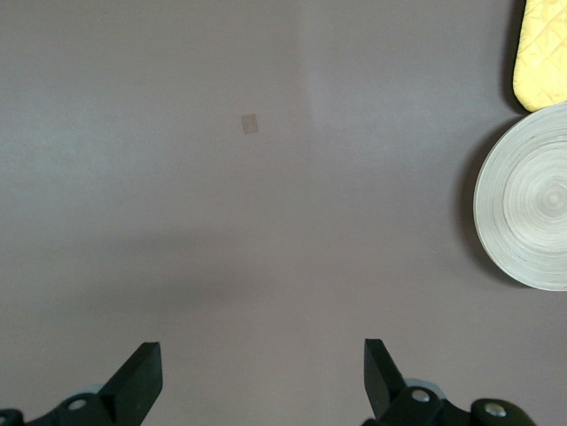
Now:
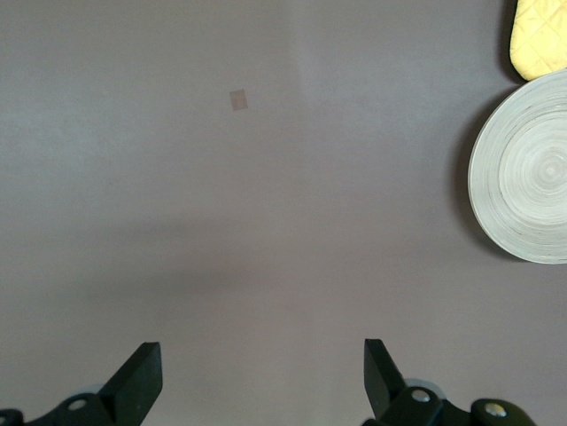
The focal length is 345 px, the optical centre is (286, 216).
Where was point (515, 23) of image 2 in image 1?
[517, 57]
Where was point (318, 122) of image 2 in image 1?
[327, 146]
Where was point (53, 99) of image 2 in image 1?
[68, 119]
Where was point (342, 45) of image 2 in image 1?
[351, 74]
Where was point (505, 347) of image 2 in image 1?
[511, 374]
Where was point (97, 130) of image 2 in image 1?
[109, 149]
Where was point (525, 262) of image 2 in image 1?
[530, 288]
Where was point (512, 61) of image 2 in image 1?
[515, 93]
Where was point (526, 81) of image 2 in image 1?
[529, 112]
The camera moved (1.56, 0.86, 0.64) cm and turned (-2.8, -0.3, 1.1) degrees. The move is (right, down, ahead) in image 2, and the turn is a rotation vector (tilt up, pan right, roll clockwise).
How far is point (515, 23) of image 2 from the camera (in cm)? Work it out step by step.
In image 1: (517, 57)
Lens distortion: small
Without the rotation = (517, 57) rotated by (2.8, 0.3, -1.1) degrees = (522, 31)
Parallax in y = 31 - 23 = 8 px, too small to triangulate
Estimated depth ~ 49.8 cm
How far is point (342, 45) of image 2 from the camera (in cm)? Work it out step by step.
In image 1: (351, 74)
Lens distortion: small
Without the rotation = (351, 74) rotated by (2.8, 0.3, -1.1) degrees = (351, 52)
Parallax in x = 351 - 342 = 9 px, too small to triangulate
Estimated depth ~ 52.6 cm
